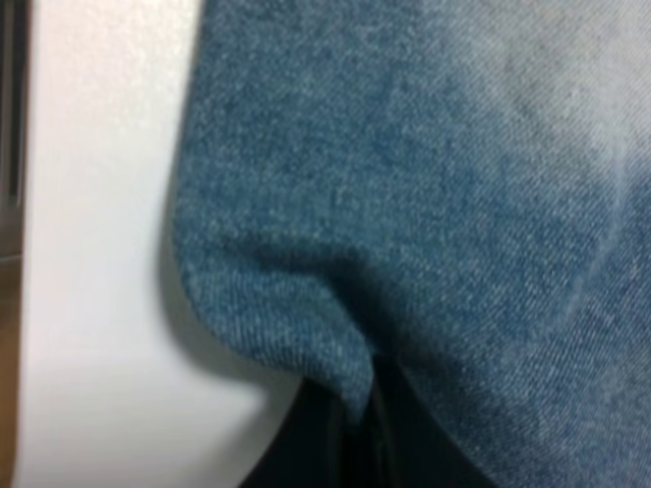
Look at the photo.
straight-line distance the spot at <630, 275> to the denim hem @ <346, 356>: 6 centimetres
the denim hem @ <346, 356> camera depth: 10 centimetres
the spot at <169, 210> to the spot at <229, 289> straight line: 2 centimetres
the spot at <574, 109> ↔ the spot at <81, 122> distance: 9 centimetres
